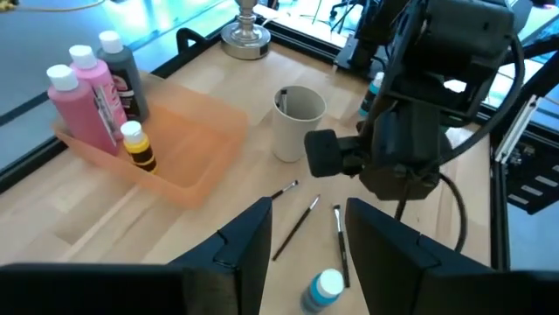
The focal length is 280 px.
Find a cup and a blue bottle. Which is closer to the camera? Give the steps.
Cup: at (297, 122), depth ≈ 42.6 cm
Blue bottle: at (322, 290), depth ≈ 30.2 cm
Compare the depths: 30.2 < 42.6
Closer: blue bottle
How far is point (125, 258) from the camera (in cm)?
38.3
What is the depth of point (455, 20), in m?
0.20
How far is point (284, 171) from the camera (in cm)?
51.2
